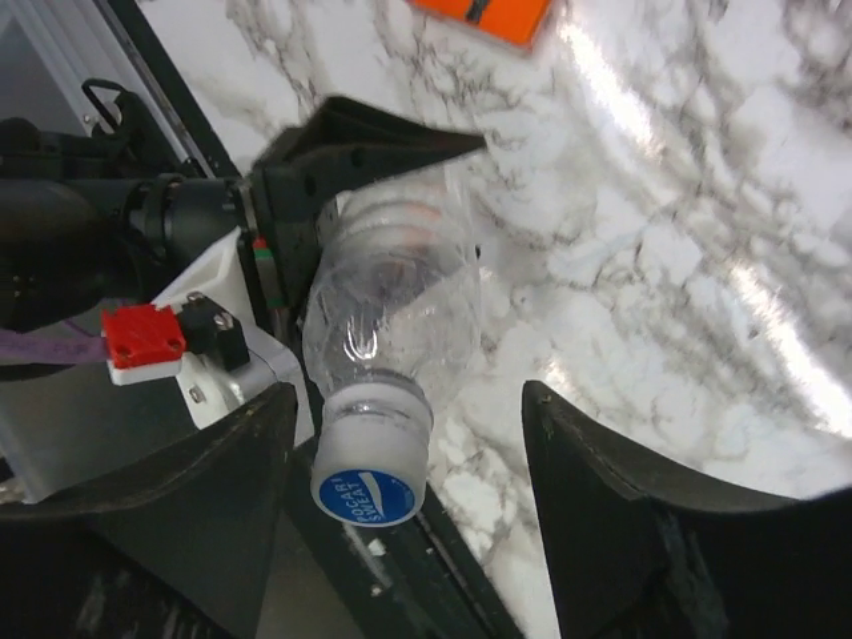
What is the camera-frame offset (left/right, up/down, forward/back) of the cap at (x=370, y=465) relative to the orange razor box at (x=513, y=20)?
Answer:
6.8 centimeters to the left, 22.9 centimeters down and 20.7 centimeters back
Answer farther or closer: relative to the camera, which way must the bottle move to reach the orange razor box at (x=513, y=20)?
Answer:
Farther
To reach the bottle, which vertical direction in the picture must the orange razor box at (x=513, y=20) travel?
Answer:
Down
